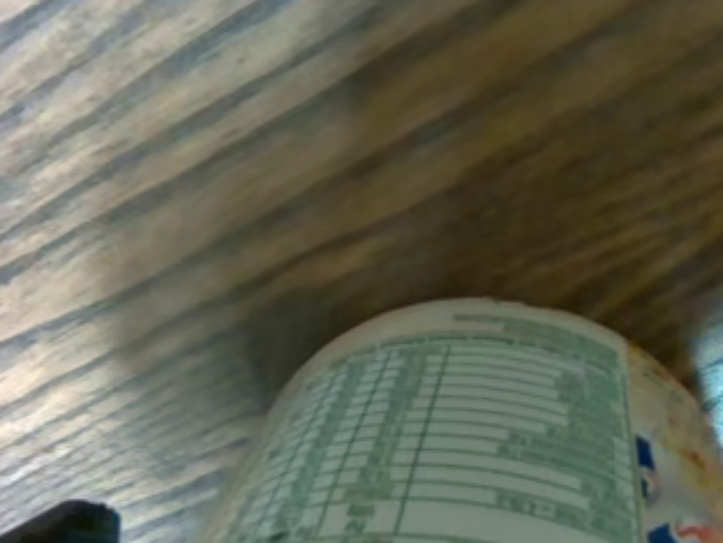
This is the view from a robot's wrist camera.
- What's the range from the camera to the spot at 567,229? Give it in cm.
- 9 centimeters
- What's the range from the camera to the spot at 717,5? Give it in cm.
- 8 centimeters
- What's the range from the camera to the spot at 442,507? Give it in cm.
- 7 centimeters
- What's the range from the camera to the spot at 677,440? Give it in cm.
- 8 centimeters
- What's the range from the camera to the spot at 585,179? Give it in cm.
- 9 centimeters
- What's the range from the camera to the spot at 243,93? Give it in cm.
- 10 centimeters
